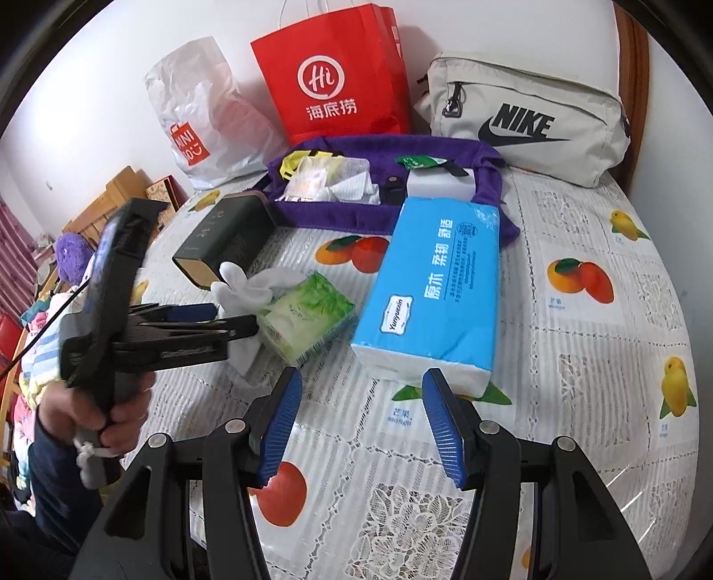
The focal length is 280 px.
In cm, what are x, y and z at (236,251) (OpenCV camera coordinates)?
(-14.4, -5.9, 28.8)

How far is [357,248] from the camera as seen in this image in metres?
0.294

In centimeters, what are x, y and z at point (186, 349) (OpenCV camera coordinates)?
(-11.3, 2.9, 14.7)

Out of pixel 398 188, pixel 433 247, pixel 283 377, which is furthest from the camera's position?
pixel 398 188

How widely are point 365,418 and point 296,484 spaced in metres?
0.074

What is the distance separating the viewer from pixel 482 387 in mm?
159

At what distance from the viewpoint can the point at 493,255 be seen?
0.179 m

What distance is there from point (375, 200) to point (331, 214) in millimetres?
59

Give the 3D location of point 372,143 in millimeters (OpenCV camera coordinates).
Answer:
(17, -267, 403)

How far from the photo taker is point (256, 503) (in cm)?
15.8

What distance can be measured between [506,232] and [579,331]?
130 millimetres

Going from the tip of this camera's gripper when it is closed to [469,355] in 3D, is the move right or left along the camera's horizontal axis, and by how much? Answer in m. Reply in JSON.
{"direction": "right", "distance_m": 0.059}

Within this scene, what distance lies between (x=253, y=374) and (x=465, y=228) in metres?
0.217

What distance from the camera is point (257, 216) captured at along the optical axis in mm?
306

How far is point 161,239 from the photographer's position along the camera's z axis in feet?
1.467

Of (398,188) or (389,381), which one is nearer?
(389,381)

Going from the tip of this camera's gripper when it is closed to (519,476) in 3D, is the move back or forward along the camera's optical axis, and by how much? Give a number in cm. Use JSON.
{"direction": "back", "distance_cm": 7.7}

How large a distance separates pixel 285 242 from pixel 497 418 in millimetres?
295

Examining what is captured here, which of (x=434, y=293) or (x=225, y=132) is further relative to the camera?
(x=225, y=132)

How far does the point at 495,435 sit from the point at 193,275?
1.120ft

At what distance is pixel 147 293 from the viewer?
347 millimetres

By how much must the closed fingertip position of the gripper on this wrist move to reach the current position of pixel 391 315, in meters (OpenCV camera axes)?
(0.017, -0.029, 0.038)

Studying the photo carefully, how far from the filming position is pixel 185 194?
0.759 meters

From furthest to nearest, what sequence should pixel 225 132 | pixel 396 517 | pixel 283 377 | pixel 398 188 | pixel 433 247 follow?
pixel 225 132, pixel 398 188, pixel 433 247, pixel 396 517, pixel 283 377

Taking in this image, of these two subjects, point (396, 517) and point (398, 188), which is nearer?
point (396, 517)

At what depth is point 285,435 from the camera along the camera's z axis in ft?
0.286

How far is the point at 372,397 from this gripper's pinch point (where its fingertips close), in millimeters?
75
